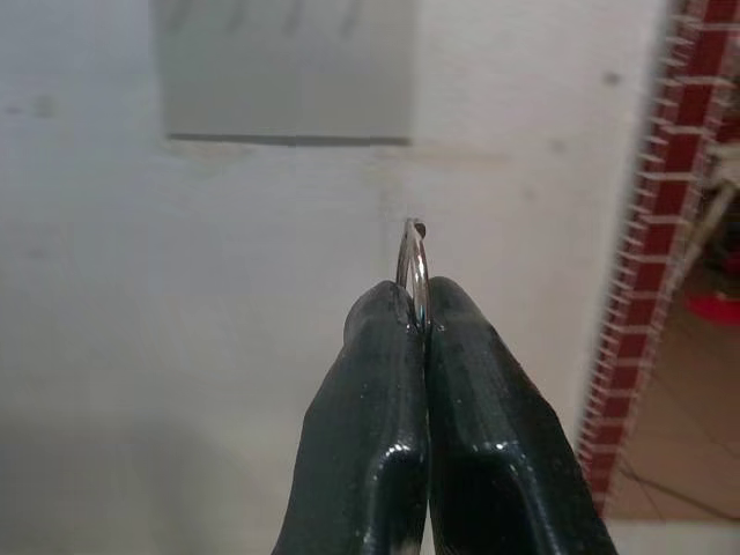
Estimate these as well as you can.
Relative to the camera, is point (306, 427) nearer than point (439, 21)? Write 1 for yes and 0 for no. 1
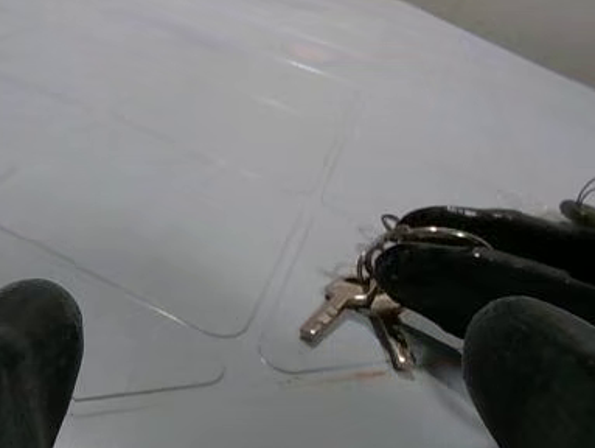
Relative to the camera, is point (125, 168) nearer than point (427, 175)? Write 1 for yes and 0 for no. 1
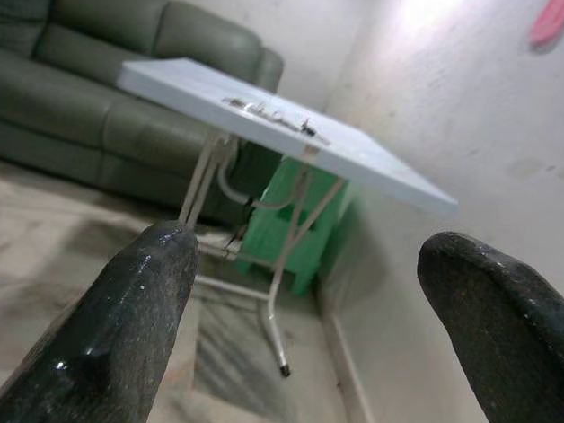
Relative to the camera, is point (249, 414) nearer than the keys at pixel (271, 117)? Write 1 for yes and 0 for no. 0
